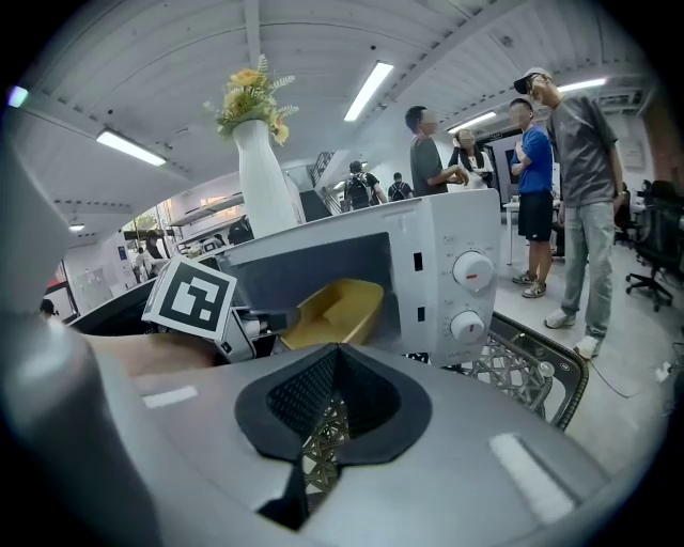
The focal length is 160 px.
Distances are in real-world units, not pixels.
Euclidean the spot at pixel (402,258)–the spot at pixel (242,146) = 0.35 metres
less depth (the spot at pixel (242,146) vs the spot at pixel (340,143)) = The spot at pixel (242,146)
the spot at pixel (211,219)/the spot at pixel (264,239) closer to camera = The spot at pixel (264,239)
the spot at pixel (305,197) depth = 4.94 metres
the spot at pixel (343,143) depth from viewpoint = 3.38 metres
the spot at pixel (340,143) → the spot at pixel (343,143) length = 0.09 metres
